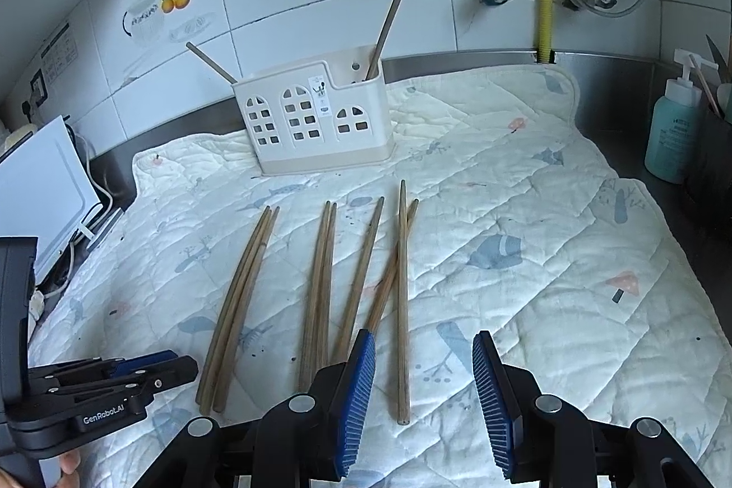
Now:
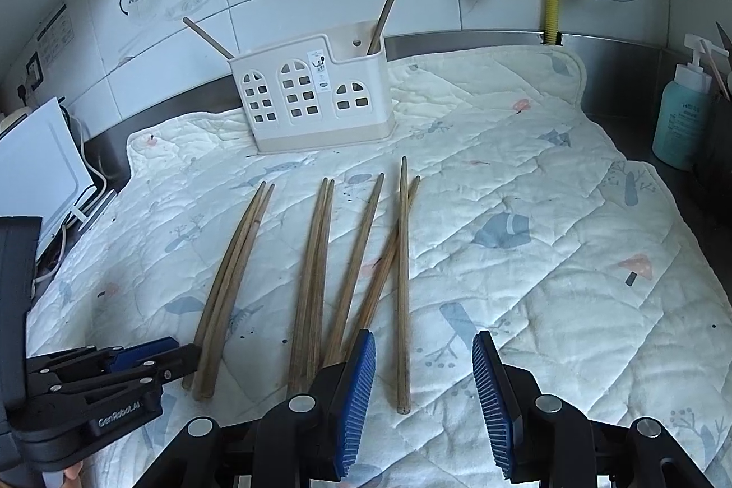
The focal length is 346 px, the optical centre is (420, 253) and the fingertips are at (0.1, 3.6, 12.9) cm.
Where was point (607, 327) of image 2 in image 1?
[593, 342]
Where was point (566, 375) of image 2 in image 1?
[553, 388]
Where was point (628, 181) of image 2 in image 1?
[618, 199]
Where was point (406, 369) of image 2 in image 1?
[406, 384]
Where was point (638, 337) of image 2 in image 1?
[623, 351]
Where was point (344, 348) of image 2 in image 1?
[347, 356]
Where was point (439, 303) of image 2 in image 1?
[436, 323]
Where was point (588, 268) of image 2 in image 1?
[577, 286]
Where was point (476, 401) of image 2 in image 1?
[472, 410]
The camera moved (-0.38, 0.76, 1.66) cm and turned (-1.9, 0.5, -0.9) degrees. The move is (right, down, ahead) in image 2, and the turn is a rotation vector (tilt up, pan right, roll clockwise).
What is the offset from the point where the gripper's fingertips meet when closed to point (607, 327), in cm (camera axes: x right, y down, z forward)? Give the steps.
Same point in image 1: (593, 342)
Lens distortion: too large to triangulate
Depth by eye ~ 17.6 cm
Right of the camera ~ 10.8 cm
Down from the camera ~ 4.3 cm
Offset = (right, down, depth) - fingertips = (10.8, 4.3, 17.6) - (0.1, 3.6, 12.9) = (10.7, 0.7, 4.7) cm
Between the fingers? no
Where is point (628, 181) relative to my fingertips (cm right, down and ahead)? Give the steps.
Same point in image 1: (618, 199)
Lens distortion: too large to triangulate
Depth by eye ~ 27.0 cm
Right of the camera ~ 19.0 cm
Down from the camera ~ -6.6 cm
Offset = (right, down, depth) - fingertips = (19.0, -6.6, 27.0) - (0.1, 3.6, 12.9) = (18.9, -10.2, 14.1) cm
Between the fingers? no
